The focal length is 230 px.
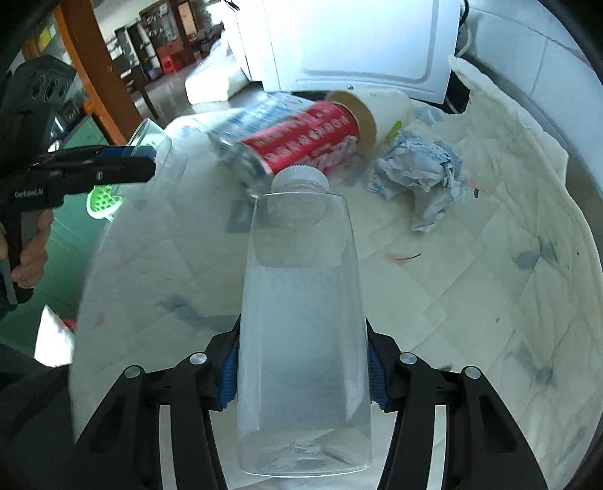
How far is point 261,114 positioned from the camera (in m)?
0.202

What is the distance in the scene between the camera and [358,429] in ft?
0.202

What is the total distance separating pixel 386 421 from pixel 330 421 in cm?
8.6

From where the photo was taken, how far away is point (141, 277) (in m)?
0.181

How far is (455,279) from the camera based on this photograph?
0.498ft

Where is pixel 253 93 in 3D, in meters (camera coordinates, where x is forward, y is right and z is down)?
(0.329, -0.081, -0.290)

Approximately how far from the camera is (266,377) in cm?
7.2

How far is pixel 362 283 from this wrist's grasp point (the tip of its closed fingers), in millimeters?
56

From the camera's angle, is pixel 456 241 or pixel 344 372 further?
pixel 456 241

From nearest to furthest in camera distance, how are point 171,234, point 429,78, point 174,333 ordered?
point 174,333, point 171,234, point 429,78

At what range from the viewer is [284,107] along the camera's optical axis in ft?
0.667

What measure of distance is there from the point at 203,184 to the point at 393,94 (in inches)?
8.78

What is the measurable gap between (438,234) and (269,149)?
0.491ft

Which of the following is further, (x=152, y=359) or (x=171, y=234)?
(x=171, y=234)

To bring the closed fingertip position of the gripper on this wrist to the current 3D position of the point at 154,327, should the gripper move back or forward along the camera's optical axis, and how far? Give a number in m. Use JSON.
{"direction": "forward", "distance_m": 0.030}

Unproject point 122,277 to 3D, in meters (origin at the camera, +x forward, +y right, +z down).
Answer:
(0.183, -0.179, 0.020)

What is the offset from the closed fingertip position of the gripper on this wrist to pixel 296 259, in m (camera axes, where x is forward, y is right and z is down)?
(-0.034, -0.003, -0.036)

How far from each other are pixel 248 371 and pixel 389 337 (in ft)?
0.194

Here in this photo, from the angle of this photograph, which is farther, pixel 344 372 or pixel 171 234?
pixel 171 234

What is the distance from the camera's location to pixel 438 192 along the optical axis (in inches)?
5.76

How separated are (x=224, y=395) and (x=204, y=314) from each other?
0.104 metres

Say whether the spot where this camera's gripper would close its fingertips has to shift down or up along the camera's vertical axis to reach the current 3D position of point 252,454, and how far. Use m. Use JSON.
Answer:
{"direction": "down", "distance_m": 0.032}

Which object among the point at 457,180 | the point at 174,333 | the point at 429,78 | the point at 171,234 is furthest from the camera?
the point at 429,78

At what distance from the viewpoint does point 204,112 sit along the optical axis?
32.8 centimetres

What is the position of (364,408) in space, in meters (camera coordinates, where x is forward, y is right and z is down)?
(0.067, 0.023, 0.053)

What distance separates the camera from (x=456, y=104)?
0.258 meters

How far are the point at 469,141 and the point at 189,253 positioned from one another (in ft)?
1.106
